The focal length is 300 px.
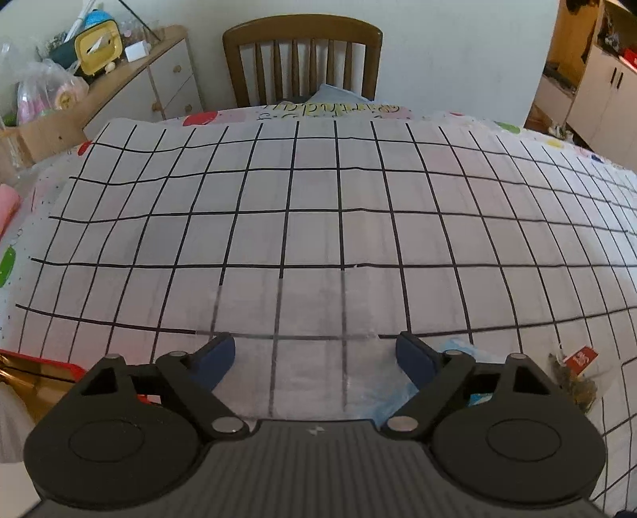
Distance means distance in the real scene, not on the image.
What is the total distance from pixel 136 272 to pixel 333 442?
0.195 metres

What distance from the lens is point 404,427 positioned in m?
0.056

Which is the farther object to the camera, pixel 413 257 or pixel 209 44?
pixel 209 44

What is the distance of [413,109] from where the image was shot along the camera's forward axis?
0.305 m

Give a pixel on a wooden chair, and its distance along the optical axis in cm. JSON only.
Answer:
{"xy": [302, 26], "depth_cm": 61.9}

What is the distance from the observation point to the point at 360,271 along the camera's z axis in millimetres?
187

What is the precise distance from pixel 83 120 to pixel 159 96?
0.303 meters

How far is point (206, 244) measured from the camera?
201mm

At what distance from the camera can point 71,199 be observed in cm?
22.0

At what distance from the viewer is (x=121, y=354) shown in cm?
15.7

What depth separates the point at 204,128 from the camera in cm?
28.7

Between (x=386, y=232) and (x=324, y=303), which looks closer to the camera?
(x=324, y=303)

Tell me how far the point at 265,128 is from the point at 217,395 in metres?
0.249

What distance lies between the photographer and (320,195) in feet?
0.732

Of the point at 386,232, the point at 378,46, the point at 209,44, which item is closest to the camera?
the point at 386,232

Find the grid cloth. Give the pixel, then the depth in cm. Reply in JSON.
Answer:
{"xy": [319, 239], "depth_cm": 20.1}

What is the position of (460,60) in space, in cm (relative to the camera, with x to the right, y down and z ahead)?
(49.5, -70.1, 75.3)

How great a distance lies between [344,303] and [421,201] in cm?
10.6

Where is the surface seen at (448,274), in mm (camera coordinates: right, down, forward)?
(87, 6, 183)
